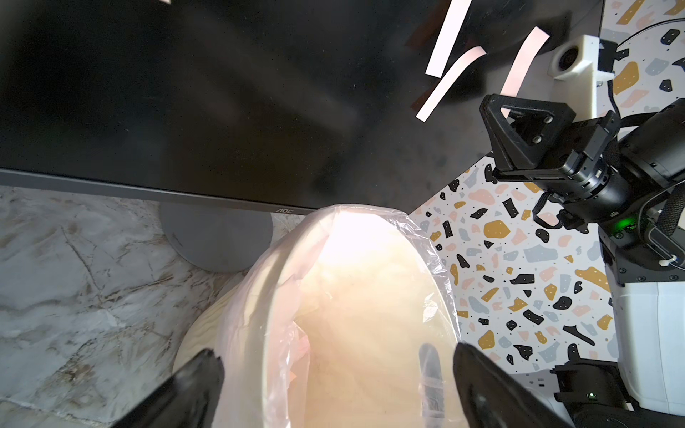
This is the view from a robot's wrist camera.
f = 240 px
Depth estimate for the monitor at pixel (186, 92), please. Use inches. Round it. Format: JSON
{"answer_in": 6}
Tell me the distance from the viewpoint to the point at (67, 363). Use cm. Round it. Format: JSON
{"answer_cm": 27}
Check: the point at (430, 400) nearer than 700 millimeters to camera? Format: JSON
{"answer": true}
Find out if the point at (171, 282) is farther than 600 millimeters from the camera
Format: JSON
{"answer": false}
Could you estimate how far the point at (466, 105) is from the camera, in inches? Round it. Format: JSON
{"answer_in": 11}
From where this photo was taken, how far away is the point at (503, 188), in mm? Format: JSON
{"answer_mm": 682}
